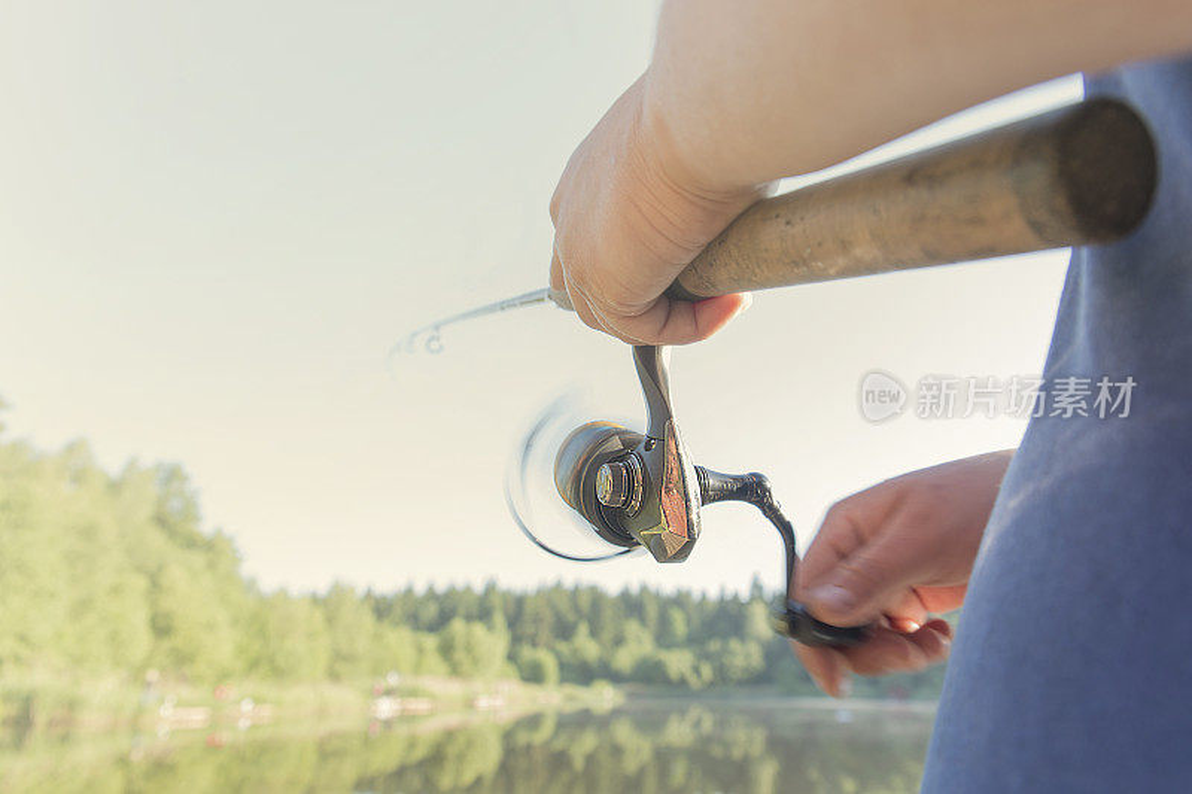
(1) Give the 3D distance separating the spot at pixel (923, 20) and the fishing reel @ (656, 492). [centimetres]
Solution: 24.5 centimeters
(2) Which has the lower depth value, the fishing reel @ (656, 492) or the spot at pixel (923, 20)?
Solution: the spot at pixel (923, 20)
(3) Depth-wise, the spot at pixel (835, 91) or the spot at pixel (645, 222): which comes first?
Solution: the spot at pixel (835, 91)
